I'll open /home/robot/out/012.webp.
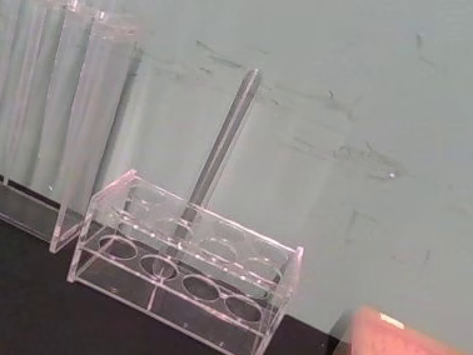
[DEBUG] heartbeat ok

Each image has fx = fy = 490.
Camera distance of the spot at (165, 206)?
425 mm

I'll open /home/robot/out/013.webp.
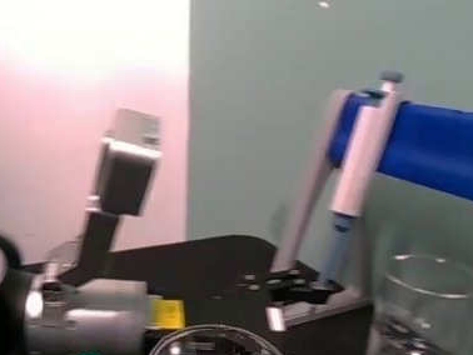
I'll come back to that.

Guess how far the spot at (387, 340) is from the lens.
465 mm

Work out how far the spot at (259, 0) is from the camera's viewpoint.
819 mm

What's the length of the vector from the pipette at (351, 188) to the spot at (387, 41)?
223 mm

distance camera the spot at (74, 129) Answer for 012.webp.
427 mm

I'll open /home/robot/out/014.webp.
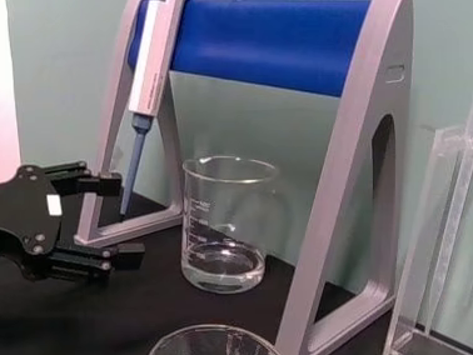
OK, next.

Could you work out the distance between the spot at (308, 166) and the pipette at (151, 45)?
198 mm

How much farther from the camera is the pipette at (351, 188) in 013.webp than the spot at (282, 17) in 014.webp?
77 mm

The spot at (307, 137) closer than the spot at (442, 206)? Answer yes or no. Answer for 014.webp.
no

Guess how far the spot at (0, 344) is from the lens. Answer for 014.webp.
364 mm

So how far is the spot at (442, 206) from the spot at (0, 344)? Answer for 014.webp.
354 mm

